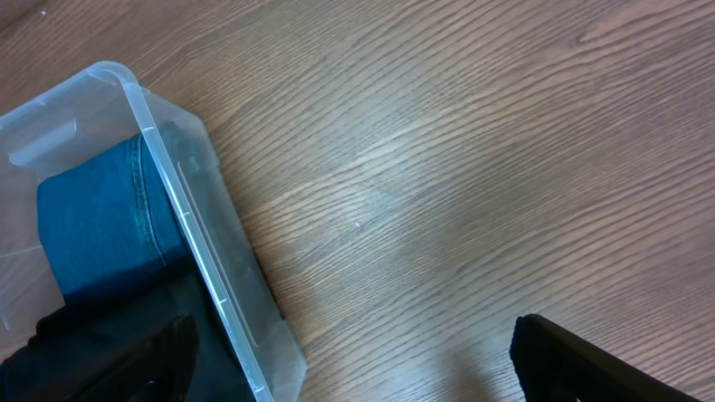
the container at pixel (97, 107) side-to-side offset from the jaws: 10.1in to the left.
the blue cloth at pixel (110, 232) side-to-side offset from the jaws: 10.2in to the left.
fingertips to the blue cloth along approach axis: 10.1in.
the container forward separation from the gripper tips along the tool axis: 11.3in.
